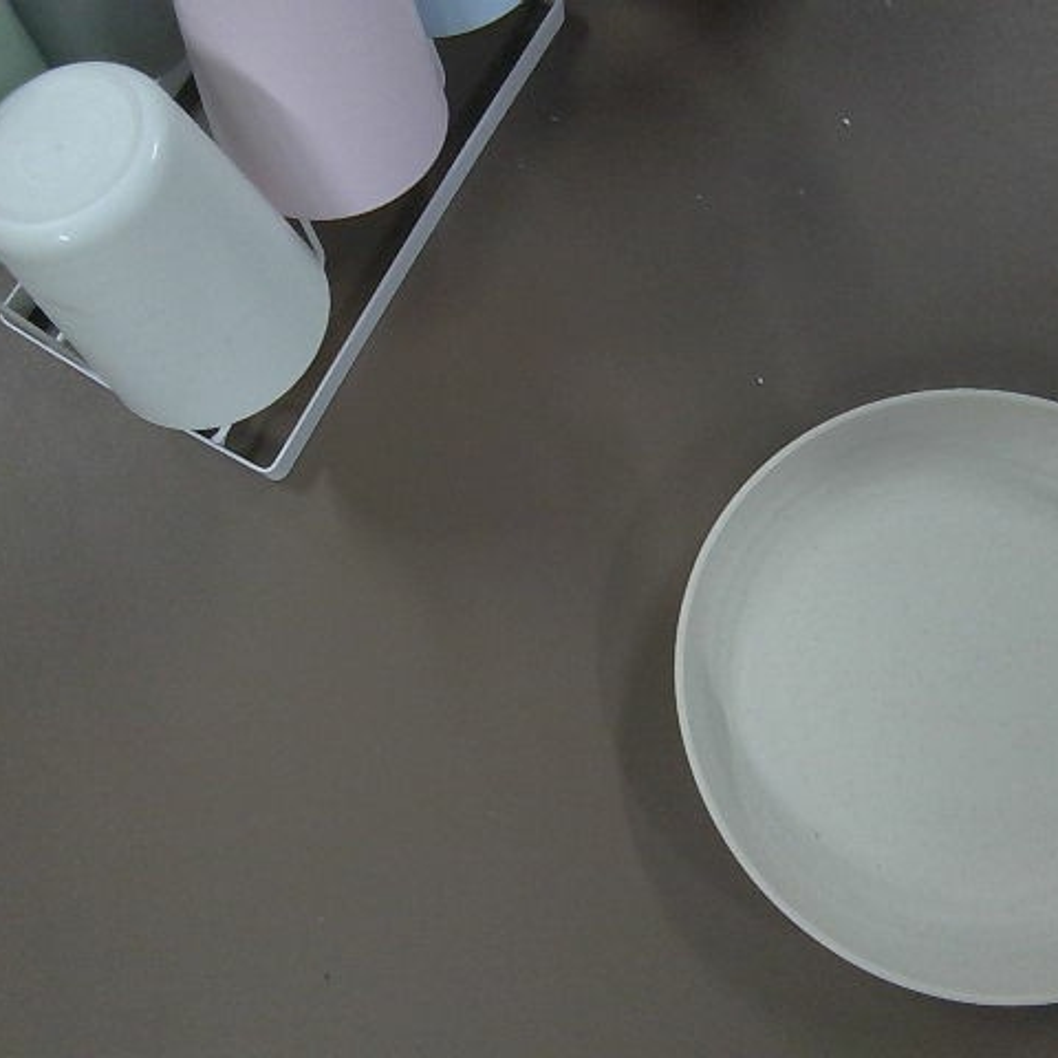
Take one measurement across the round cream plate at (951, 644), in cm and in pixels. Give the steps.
Actual size: about 19.9 cm
Edge pixels: (949, 391), (949, 997)
Size in pixels = 997 - 391 = 606 px
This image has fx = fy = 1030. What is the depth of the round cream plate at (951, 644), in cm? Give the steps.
Distance = focal length * actual size / size in pixels = 1030 * 19.9 / 606 = 33.8 cm
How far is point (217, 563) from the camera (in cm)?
39.2
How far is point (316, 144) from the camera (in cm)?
29.4
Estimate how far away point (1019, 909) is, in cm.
33.9
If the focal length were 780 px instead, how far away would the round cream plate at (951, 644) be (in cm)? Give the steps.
Distance = focal length * actual size / size in pixels = 780 * 19.9 / 606 = 25.6 cm
